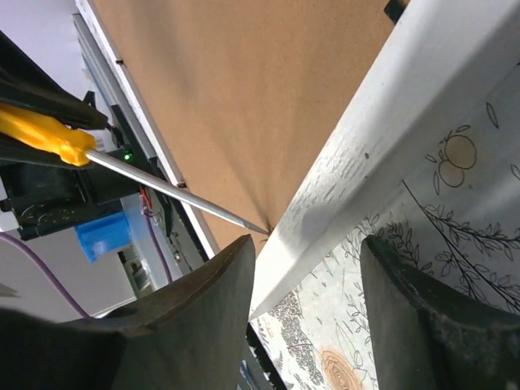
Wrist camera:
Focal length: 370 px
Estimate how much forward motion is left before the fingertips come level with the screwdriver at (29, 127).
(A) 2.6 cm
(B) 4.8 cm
(B)
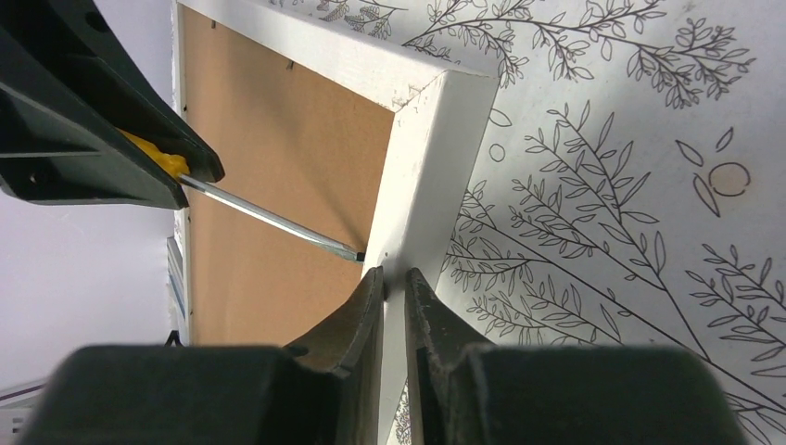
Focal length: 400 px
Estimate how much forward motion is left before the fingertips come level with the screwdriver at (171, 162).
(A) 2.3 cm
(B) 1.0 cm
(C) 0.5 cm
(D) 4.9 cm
(D)
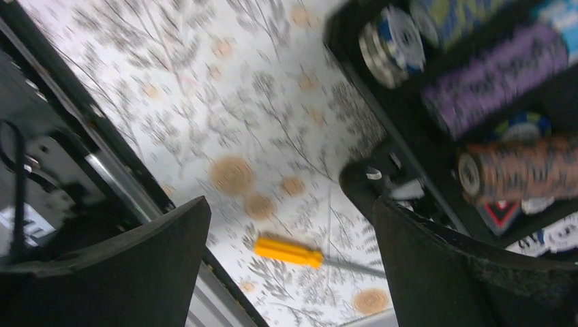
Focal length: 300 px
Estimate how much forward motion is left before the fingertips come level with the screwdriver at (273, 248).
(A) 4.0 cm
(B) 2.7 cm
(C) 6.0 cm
(A)
